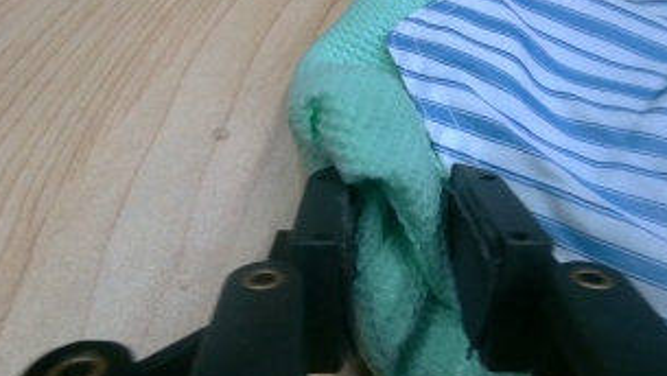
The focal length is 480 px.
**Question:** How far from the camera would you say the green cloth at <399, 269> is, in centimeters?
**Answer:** 9.2 centimeters from the camera.

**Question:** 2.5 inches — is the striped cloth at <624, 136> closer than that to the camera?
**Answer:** No.

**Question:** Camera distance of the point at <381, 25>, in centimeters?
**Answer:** I'd estimate 12.7 centimeters.

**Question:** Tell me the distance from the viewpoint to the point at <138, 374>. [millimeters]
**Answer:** About 62 millimeters from the camera.

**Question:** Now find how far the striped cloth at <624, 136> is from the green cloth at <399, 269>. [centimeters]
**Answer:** roughly 7.2 centimeters

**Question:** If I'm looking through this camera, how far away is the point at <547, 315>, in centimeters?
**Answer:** 6.7 centimeters.

